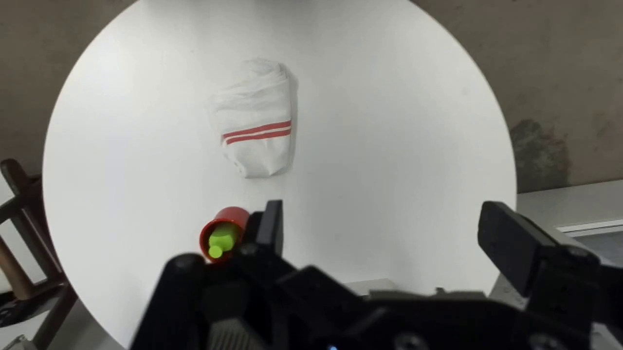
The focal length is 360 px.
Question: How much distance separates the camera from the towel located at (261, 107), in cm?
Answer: approximately 62 cm

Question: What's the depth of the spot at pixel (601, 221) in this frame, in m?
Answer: approximately 1.08 m

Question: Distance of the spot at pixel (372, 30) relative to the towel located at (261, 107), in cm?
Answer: approximately 23 cm

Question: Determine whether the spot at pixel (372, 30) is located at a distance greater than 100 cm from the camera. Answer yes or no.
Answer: no

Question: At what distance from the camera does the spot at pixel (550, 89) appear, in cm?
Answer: approximately 127 cm

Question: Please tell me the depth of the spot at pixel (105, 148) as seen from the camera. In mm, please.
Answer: approximately 665 mm

